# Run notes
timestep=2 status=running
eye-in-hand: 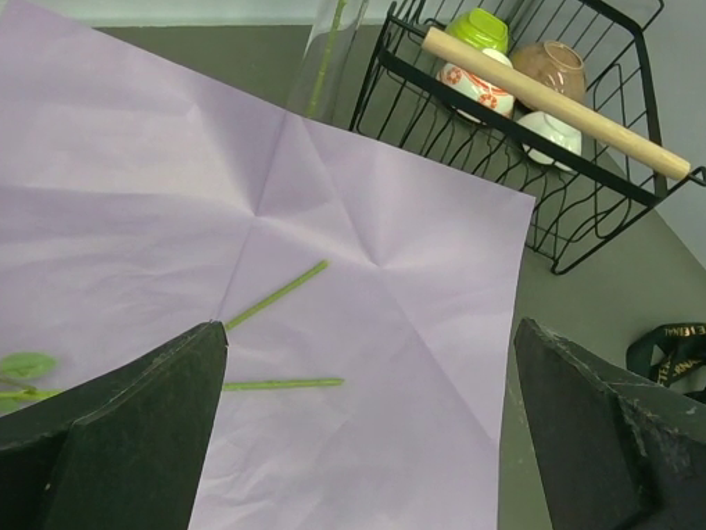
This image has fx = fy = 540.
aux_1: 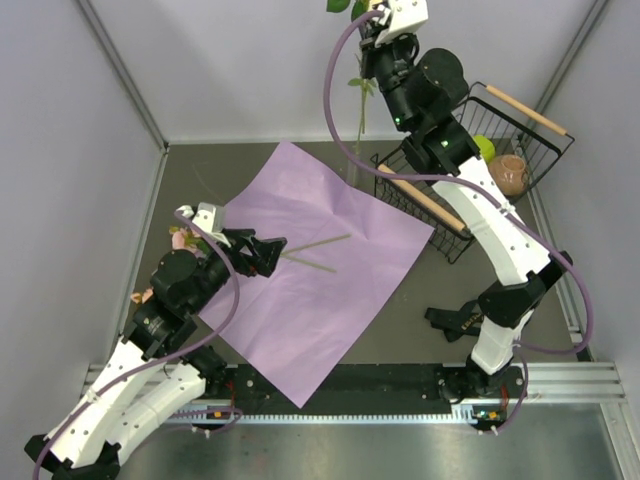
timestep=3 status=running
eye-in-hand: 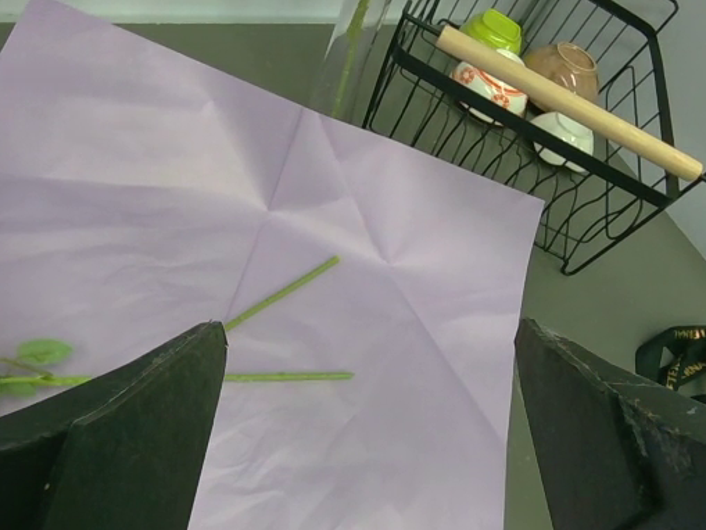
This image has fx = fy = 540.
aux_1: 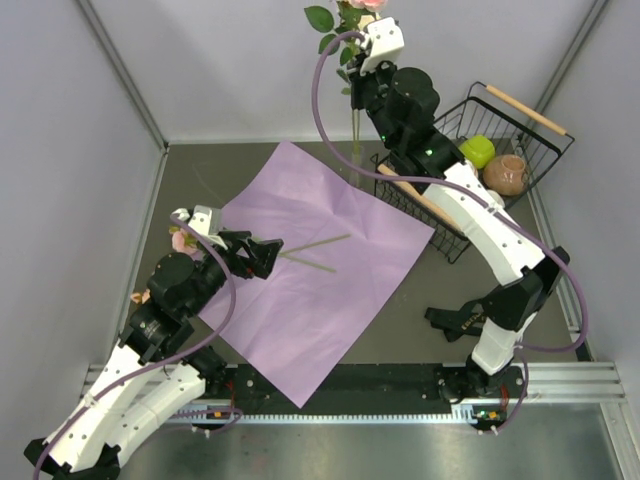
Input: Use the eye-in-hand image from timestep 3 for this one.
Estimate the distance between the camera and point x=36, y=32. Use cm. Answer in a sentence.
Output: Point x=36, y=32 is at a depth of 48.5cm.
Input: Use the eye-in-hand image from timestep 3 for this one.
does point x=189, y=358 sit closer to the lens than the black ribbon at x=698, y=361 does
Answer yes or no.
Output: yes
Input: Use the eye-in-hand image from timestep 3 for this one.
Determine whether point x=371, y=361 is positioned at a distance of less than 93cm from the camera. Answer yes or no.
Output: yes
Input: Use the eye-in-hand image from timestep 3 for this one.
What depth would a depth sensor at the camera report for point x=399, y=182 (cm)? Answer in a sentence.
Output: The camera's distance to point x=399, y=182 comes out to 52.6cm.
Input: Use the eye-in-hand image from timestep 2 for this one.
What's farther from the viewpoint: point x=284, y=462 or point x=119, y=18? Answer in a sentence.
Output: Out of point x=284, y=462 and point x=119, y=18, the one further from the camera is point x=119, y=18.
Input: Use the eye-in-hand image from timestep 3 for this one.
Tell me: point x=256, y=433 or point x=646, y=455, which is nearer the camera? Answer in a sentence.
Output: Comparing point x=256, y=433 with point x=646, y=455, the nearer to the camera is point x=646, y=455.
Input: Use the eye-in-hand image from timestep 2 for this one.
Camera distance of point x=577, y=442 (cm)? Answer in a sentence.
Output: Point x=577, y=442 appears at a camera distance of 10.3cm.
